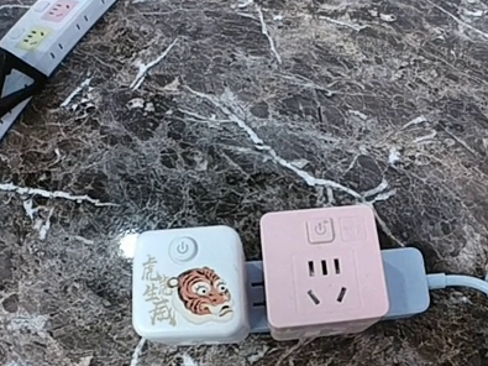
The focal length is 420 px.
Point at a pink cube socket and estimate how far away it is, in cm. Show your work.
Pixel: (325, 289)
Edge pixels: (265, 277), (381, 266)
Span in pixels = sqrt((381 - 265)^2 + (277 - 266)^2) = 117 px
True span: about 5.8 cm
Distance = focal length * true span / span in pixels = 420 * 5.8 / 117 = 20.8 cm
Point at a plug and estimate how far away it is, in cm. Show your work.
Pixel: (188, 271)
Edge pixels: (132, 287), (246, 284)
Span in pixels = sqrt((246 - 132)^2 + (287 - 284)^2) = 114 px
True span: about 5.8 cm
Distance = focal length * true span / span in pixels = 420 * 5.8 / 114 = 21.4 cm
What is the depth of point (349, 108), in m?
0.34
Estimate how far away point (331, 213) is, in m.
0.21
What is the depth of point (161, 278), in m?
0.21
